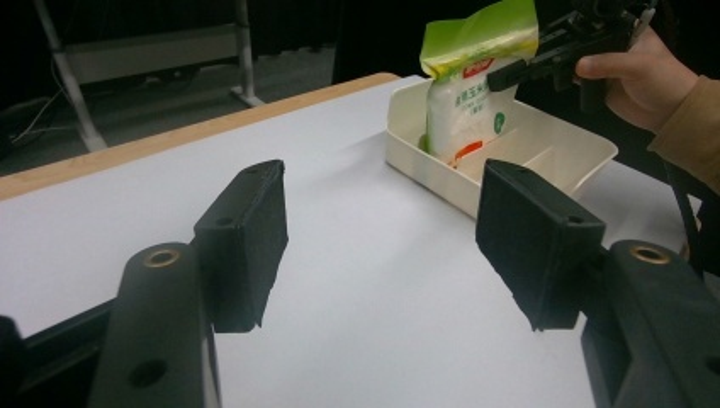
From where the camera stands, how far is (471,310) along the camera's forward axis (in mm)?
321

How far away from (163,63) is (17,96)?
25.40 inches

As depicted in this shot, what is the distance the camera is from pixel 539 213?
0.080 meters

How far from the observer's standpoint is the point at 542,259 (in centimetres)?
7.9

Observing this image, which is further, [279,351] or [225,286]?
[279,351]

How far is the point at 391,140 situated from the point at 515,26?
0.173 m

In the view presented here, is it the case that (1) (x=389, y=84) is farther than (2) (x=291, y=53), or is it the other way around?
(2) (x=291, y=53)

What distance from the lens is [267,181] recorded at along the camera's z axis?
9.3cm

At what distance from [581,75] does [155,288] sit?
41.7 cm

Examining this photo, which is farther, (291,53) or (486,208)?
(291,53)

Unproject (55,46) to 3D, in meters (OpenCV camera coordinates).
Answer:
(-1.062, -0.547, 1.277)

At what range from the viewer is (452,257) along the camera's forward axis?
14.48 inches

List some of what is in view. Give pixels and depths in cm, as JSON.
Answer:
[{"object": "bag", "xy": [471, 94], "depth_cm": 38.5}, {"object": "tray", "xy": [561, 145], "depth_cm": 43.1}]

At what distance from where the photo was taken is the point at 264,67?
2.384 meters

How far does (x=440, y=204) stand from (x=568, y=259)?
35.8cm

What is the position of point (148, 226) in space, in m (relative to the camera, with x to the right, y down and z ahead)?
(-0.202, 0.023, 0.352)

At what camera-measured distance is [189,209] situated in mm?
377

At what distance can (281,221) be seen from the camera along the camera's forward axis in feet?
0.332
